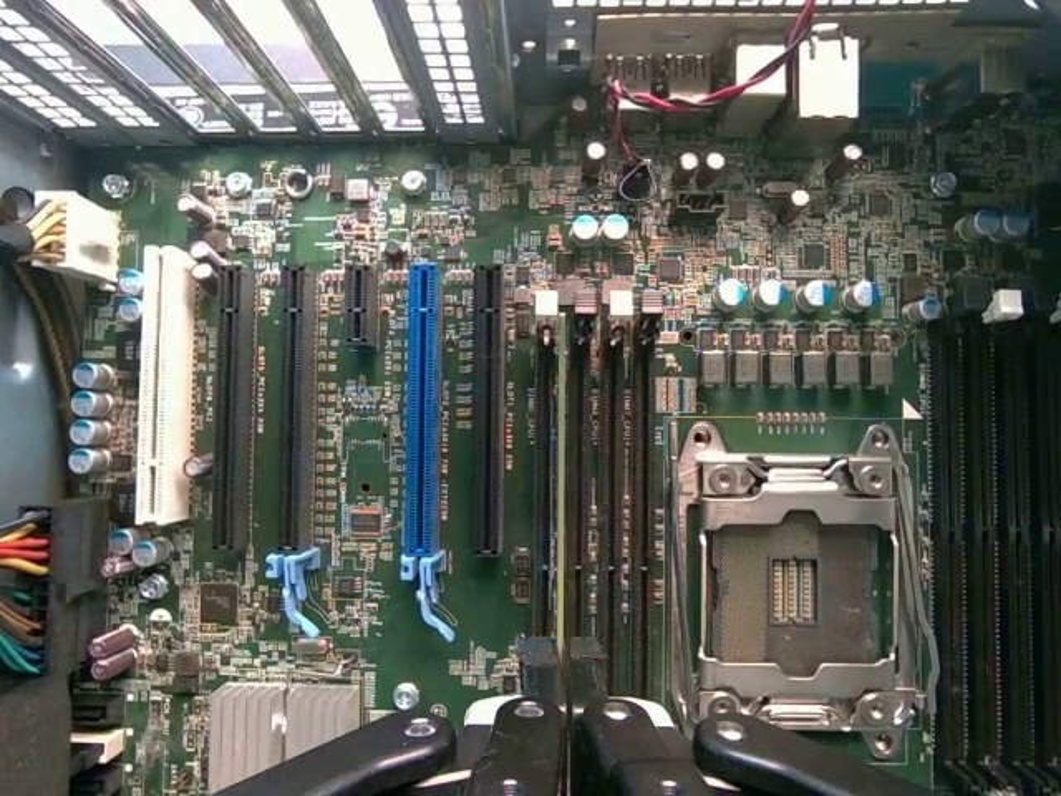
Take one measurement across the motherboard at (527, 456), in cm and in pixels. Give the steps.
Actual size: about 28.8 cm
Edges: (72, 464), (982, 450)
Size in the image = sqrt((982 - 72)^2 + (464 - 450)^2) = 910 px
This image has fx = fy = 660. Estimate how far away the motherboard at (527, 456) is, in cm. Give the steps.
Depth = focal length * actual size / size in the image = 660 * 28.8 / 910 = 20.9 cm
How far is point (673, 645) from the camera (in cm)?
20.4
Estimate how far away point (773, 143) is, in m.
0.20
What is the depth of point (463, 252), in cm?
21.4
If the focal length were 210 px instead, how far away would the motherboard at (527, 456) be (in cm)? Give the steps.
Depth = focal length * actual size / size in the image = 210 * 28.8 / 910 = 6.6 cm
